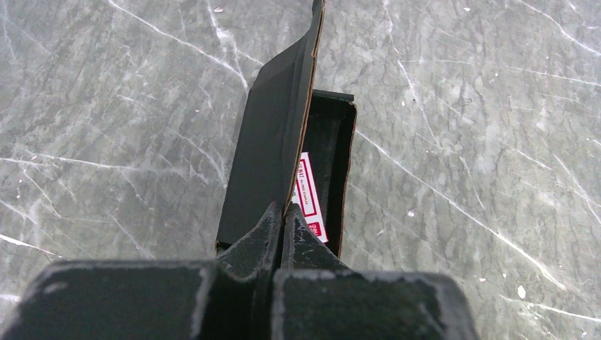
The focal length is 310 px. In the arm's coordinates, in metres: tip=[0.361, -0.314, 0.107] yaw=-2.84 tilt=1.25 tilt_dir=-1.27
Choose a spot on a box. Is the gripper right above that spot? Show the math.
Box: at (318, 116)
Spot straight below the gripper: (293, 237)
Offset right in the picture ≈ 0.020 m
Offset up in the picture ≈ 0.099 m
Picture right, in the arm's axes = (cos(yaw), sin(yaw)) = (cos(-2.84), sin(-2.84)) = (-0.955, -0.297)
Picture up, in the arm's axes = (-sin(yaw), cos(yaw)) = (0.297, -0.955)
Move = offset right * picture right + offset up * picture up = 0.020 * (-0.955, -0.297) + 0.099 * (0.297, -0.955) = (0.010, -0.100) m
Goal = tip + move = (0.361, -0.314) + (0.010, -0.100) = (0.371, -0.414) m
Length of the move = sqrt(0.010^2 + (-0.100)^2) = 0.100 m
Lined up (within 0.02 m)? 0.100 >= 0.02, so no
